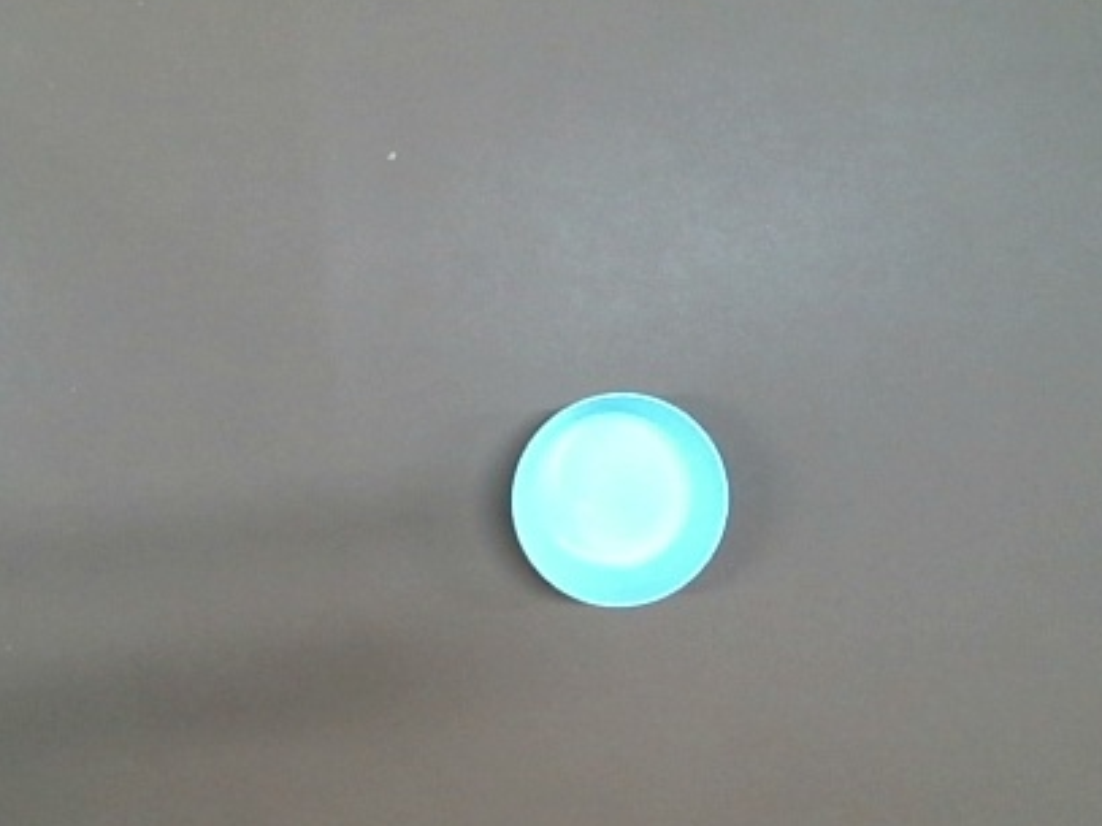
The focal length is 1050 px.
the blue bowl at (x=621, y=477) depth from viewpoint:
60.9 cm
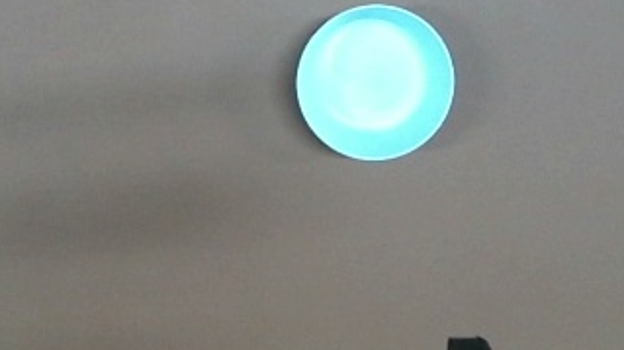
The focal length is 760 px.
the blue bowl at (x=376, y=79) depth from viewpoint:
60.7 cm
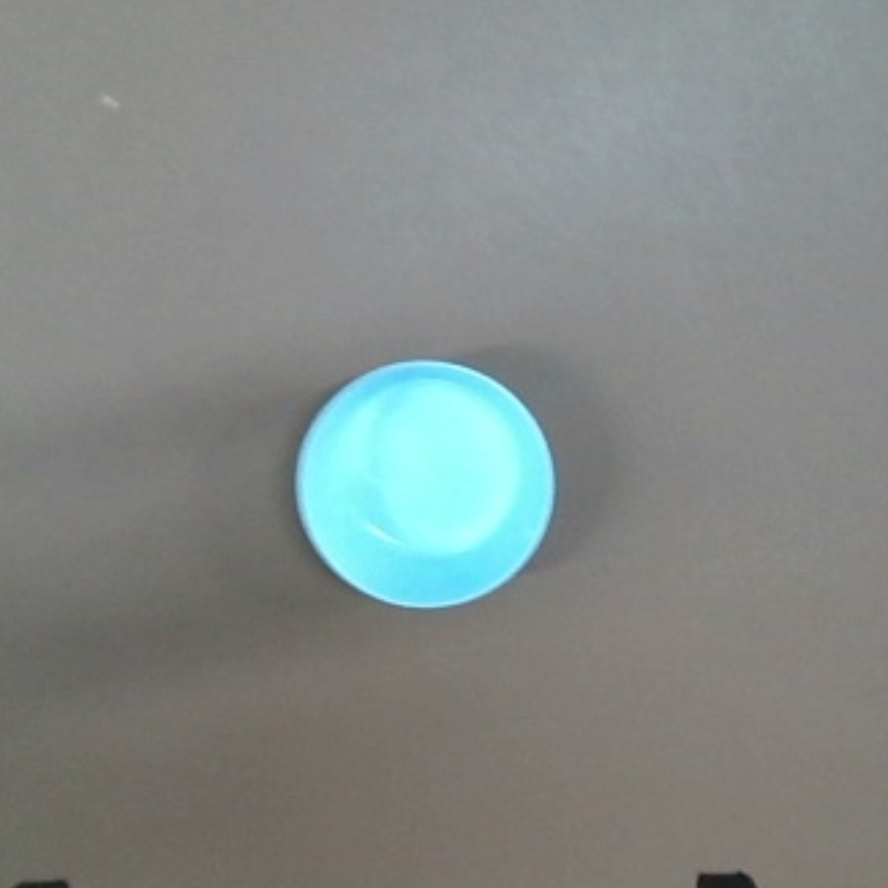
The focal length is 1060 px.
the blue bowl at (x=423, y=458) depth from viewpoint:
52.7 cm
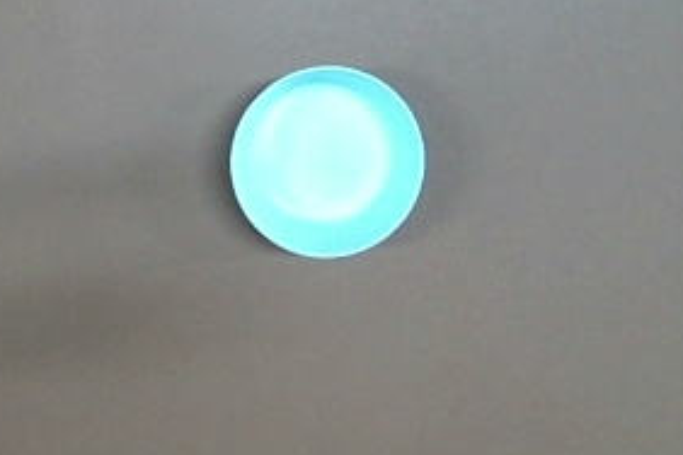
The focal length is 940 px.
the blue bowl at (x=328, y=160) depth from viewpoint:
61.1 cm
